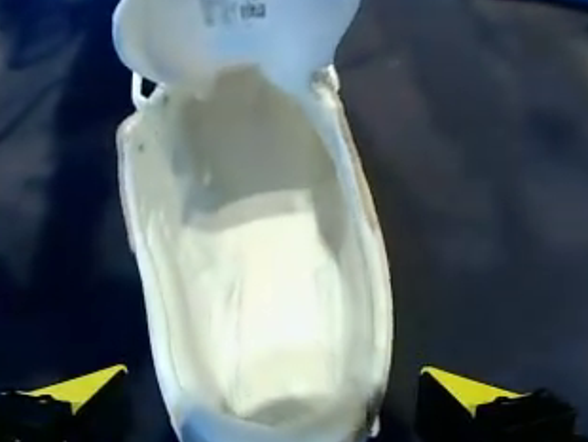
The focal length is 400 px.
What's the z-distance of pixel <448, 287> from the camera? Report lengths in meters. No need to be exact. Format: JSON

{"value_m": 0.22}

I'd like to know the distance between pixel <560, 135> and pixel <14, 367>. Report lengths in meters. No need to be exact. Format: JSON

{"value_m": 0.43}

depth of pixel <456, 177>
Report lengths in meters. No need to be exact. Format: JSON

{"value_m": 0.25}

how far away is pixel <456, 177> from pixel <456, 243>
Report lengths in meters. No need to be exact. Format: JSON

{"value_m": 0.05}

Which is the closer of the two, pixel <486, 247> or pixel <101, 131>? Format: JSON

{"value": "pixel <486, 247>"}

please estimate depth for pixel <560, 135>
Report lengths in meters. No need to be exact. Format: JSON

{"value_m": 0.26}

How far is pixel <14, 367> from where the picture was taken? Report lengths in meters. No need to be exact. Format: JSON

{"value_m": 0.20}

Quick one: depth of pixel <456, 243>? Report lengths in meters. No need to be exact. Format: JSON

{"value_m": 0.23}

